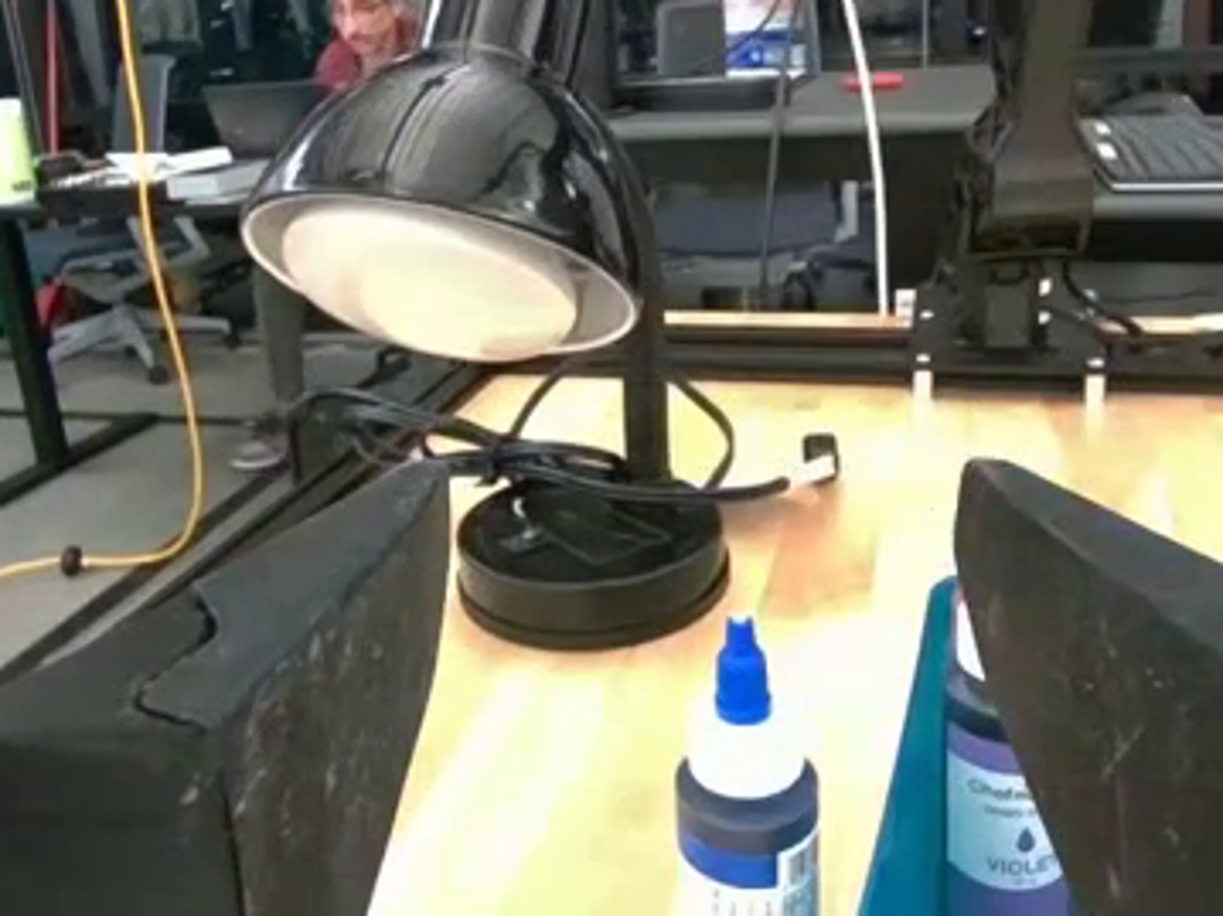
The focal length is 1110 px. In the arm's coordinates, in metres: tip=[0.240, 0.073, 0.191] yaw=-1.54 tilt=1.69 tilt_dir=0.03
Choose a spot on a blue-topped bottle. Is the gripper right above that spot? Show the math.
Blue-topped bottle: at (744, 778)
Spot straight below the gripper: below the image
Offset right in the image ≈ 0.014 m
Offset up in the image ≈ 0.123 m
Image right, in the arm's axes = (cos(yaw), sin(yaw)) = (cos(-1.54), sin(-1.54)) = (0.031, -1.000)
Image up, in the arm's axes = (-sin(yaw), cos(yaw)) = (1.000, 0.031)
Move = offset right × image right + offset up × image up = 0.014 × (0.031, -1.000) + 0.123 × (1.000, 0.031) = (0.123, -0.010) m
Target = tip + move = (0.240, 0.073) + (0.123, -0.010) = (0.363, 0.063) m
Length of the move = √(0.123² + (-0.010)²) = 0.123 m
Lined up (within 0.02 m)? 0.123 ≥ 0.02, so no
